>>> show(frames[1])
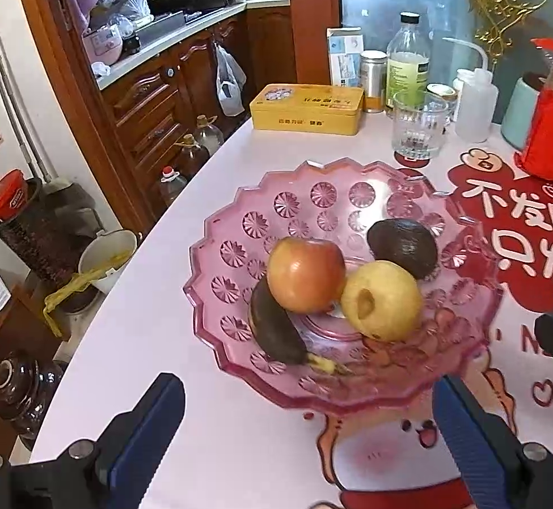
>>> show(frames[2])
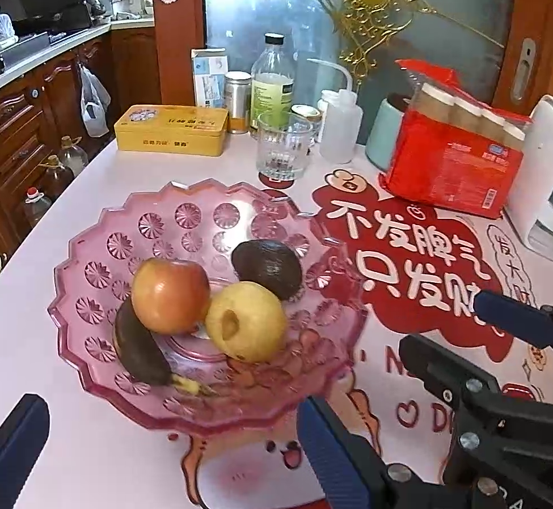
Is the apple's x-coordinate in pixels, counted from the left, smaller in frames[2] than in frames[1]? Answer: yes
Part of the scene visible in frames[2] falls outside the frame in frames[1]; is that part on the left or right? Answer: right
